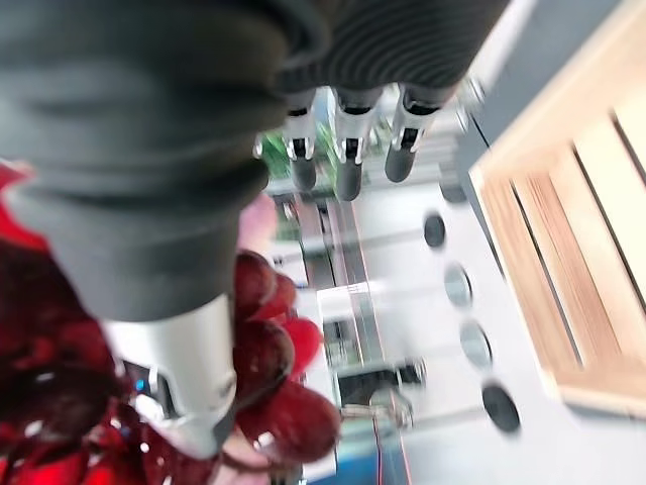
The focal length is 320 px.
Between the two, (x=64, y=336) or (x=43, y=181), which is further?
(x=64, y=336)

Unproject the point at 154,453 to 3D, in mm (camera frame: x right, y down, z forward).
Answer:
(-48, 61, 99)

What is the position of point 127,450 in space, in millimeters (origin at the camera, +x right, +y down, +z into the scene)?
(-56, 60, 98)

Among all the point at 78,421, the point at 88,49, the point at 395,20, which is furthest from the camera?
the point at 78,421

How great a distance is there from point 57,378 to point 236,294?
5.6cm

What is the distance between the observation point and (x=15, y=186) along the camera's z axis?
53 millimetres

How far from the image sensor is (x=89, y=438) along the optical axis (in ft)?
0.308

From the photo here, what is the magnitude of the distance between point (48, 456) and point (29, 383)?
2.1 cm

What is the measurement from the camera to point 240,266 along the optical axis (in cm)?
11.2

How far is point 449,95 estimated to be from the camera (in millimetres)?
101

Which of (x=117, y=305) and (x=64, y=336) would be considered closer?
(x=117, y=305)

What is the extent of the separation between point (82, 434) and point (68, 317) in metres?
0.034

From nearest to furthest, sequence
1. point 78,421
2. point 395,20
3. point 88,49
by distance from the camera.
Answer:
point 88,49, point 395,20, point 78,421

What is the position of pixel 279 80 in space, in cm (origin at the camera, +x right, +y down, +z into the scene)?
(-0.7, -4.0, 7.3)

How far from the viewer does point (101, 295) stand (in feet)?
0.210

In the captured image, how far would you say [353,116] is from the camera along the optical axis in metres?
0.143

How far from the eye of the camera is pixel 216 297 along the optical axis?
2.82 inches

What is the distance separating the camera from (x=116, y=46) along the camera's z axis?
3.9cm

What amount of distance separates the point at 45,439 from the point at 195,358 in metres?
0.055

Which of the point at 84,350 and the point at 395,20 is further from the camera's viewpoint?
the point at 84,350

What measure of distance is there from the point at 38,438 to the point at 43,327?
3.0cm

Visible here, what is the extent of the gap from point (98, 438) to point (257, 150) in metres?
0.097

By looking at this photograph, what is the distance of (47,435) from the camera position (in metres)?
0.088
